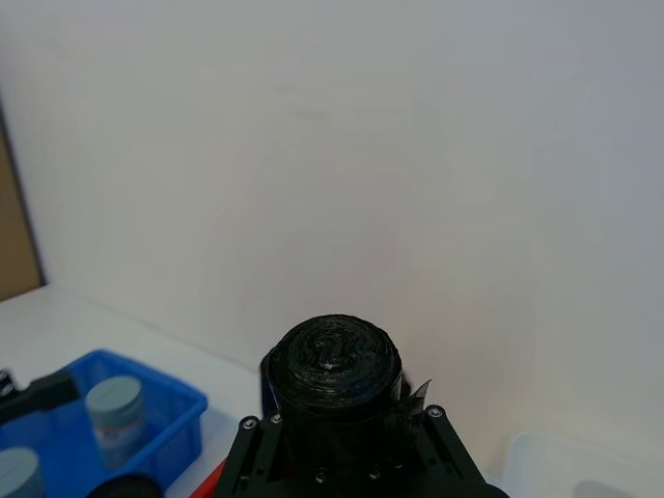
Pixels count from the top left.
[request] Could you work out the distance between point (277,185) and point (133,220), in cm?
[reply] 26.8
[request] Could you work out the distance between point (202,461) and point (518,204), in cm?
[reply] 40.6
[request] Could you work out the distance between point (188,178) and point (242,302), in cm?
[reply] 17.1
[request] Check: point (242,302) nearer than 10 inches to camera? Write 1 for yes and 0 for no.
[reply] 0
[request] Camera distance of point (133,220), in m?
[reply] 0.588
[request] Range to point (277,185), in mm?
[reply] 448
